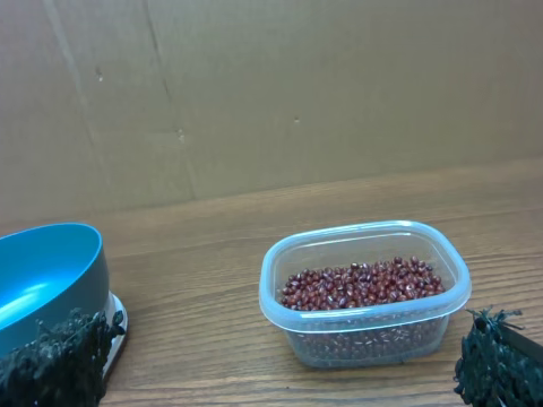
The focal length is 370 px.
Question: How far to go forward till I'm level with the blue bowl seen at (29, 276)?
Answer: 0.233 m

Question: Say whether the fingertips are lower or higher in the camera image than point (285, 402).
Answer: Higher

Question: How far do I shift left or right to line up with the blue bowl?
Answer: Left: 0.267 m

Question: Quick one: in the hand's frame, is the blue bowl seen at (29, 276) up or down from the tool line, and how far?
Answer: Down: 0.153 m

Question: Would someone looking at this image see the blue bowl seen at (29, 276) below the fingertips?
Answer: No

